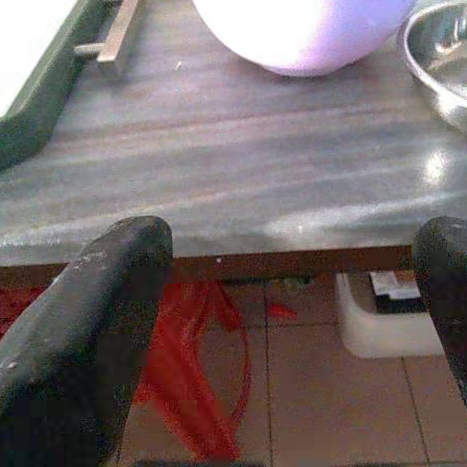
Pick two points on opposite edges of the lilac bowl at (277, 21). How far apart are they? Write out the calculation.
Physical size ~ 10.6 cm
Edges: (203, 21), (403, 21)
Apparent size = 403 - 203 = 200 px
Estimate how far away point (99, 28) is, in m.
0.302
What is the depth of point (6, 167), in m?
0.206
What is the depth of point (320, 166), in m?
0.197
